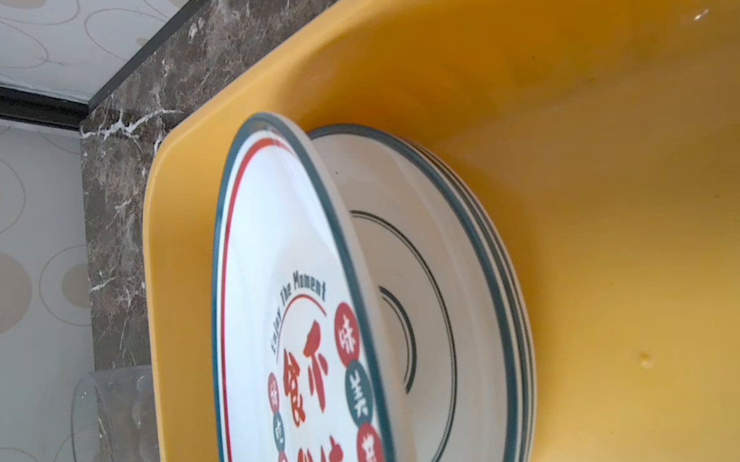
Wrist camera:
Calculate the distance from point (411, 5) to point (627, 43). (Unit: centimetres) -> 7.6 centimetres
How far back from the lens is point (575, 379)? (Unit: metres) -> 0.154 metres
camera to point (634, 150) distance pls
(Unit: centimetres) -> 14.2 centimetres
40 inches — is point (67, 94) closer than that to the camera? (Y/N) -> Y
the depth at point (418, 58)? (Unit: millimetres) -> 162 millimetres
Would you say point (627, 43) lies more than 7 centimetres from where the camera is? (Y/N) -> Y
